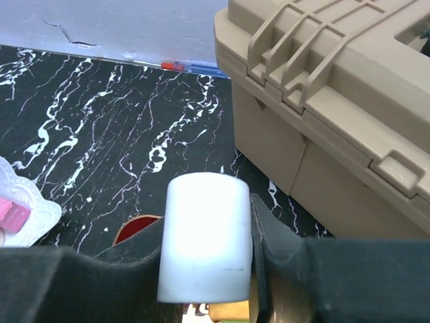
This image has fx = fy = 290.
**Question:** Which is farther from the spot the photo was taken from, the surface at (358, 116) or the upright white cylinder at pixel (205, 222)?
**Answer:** the surface at (358, 116)

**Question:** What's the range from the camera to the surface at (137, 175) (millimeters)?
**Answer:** Approximately 388 millimeters.

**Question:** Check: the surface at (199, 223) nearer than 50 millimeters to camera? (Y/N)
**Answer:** N.

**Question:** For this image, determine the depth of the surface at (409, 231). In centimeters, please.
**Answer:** Close to 21.0 centimeters.

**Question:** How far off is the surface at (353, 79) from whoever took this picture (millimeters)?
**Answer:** The depth is 180 millimeters.

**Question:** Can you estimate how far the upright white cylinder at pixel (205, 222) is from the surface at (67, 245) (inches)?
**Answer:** Roughly 12.1 inches in a straight line.

